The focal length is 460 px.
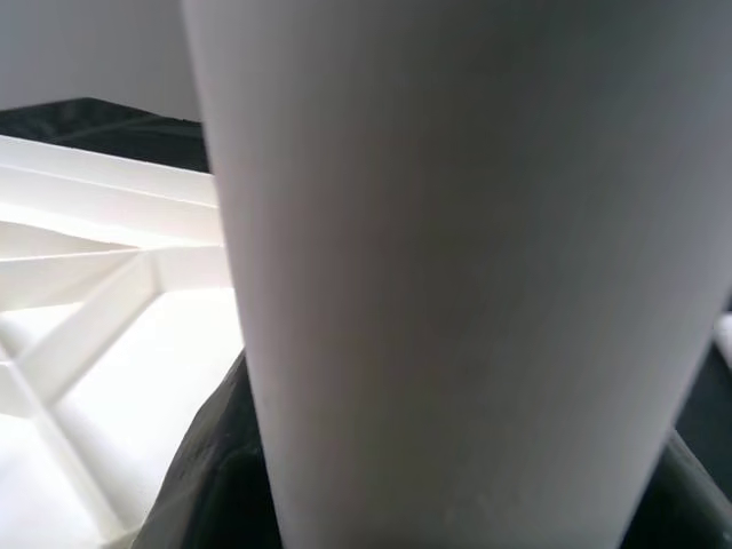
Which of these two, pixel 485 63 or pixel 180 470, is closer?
pixel 485 63

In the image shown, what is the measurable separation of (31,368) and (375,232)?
0.619ft

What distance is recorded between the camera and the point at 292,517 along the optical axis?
6.3cm

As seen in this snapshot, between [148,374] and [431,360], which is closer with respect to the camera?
[431,360]

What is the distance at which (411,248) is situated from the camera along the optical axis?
4.6cm

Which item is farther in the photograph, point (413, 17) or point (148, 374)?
point (148, 374)

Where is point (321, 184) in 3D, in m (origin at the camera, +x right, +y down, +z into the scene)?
(-0.004, -0.008, 0.046)

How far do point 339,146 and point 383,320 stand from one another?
1.8cm

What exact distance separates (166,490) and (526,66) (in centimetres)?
6.5

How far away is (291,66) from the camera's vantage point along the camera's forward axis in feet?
0.145

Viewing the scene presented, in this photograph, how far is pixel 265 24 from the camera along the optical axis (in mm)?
44

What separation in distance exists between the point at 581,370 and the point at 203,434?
0.163 ft

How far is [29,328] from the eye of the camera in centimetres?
20.1

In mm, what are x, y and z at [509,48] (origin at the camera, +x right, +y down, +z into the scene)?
(12, -18, 38)

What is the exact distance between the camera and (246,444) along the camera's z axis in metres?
0.061

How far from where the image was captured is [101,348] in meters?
0.202

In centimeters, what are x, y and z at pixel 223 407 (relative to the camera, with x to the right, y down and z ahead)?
(-2.1, 2.0, 6.7)

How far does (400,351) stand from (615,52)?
0.034m

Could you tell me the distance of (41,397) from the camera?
171mm

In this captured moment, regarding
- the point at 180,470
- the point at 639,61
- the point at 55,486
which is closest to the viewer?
the point at 639,61

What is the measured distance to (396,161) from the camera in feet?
0.142

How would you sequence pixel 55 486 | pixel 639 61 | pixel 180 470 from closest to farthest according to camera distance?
pixel 639 61 < pixel 180 470 < pixel 55 486

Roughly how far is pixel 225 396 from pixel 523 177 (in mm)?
52
